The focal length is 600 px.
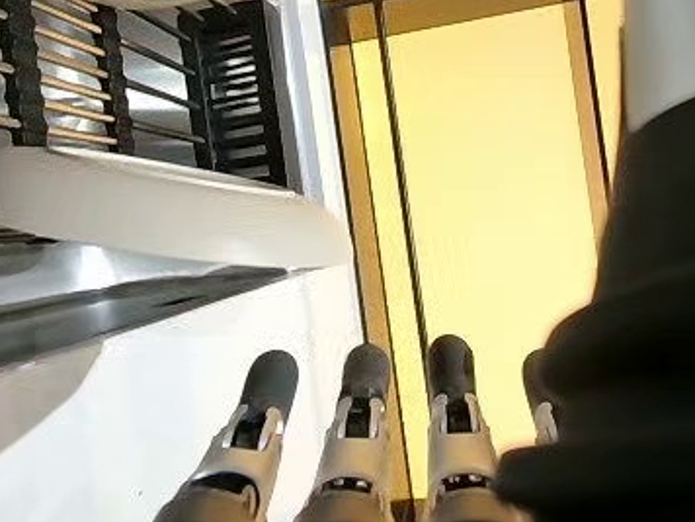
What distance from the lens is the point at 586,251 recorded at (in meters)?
0.61

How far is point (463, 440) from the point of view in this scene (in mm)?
100

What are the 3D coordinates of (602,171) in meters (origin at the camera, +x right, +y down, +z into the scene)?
(0.267, -0.094, 0.600)

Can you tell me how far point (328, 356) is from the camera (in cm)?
58.0

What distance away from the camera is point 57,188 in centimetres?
22.9

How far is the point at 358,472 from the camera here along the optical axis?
96 millimetres

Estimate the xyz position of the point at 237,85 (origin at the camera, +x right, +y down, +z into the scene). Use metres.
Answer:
(-0.088, -0.143, 0.483)

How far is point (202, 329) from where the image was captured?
1.158 feet

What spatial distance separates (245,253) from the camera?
239 millimetres

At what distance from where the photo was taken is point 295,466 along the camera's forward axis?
50.5cm

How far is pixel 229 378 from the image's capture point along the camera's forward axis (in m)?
0.39

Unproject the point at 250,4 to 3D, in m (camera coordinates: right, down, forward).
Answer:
(-0.075, -0.202, 0.464)
